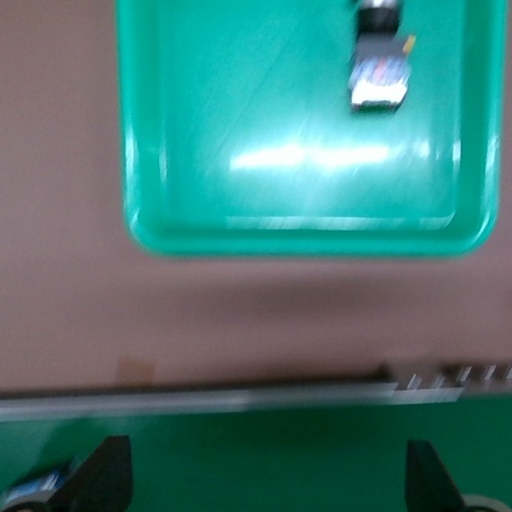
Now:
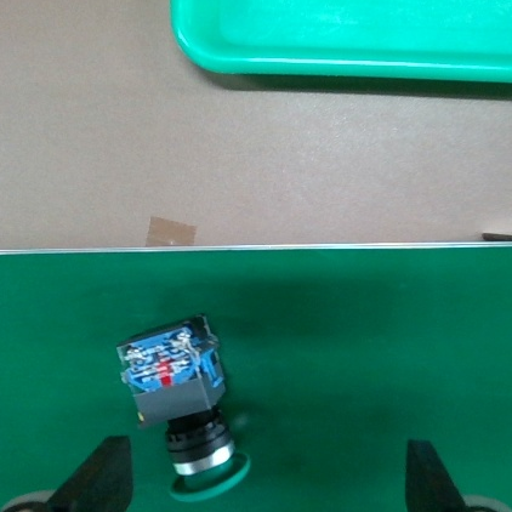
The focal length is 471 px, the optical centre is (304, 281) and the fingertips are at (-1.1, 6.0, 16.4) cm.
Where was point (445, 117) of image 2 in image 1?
[345, 275]
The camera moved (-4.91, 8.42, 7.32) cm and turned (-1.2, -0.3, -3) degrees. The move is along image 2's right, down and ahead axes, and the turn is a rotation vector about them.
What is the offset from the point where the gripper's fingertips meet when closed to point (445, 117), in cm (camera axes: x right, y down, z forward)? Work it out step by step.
Match in image 1: (345, 275)
Lens distortion: small
Corrected for the turn = (345, 275) rotated by (1.2, 0.3, 3) degrees = (348, 267)
Parallax in y = 267 - 117 = 150 px
Pixels from centre = 267 - 281 = -14 px
Depth = (focal length · move down - pixels from centre · move ahead) / parallax = (471 · 8.42 - (-14) · 7.32) / 150 = (3965.82 - (-102.48)) / 150 = 4068.3 / 150 = 27.1 cm
Right of the camera = (x - centre x) · depth / focal length = (445 - 304) · 27.1 / 471 = 8.1 cm
Down from the camera = (y - centre y) · depth / focal length = (117 - 281) · 27.1 / 471 = -9.4 cm
Offset = (right, down, depth) - fingertips = (8.1, -9.4, 27.1) - (-1.1, 6.0, 16.4) = (9.2, -15.4, 10.7) cm
Between the fingers? no
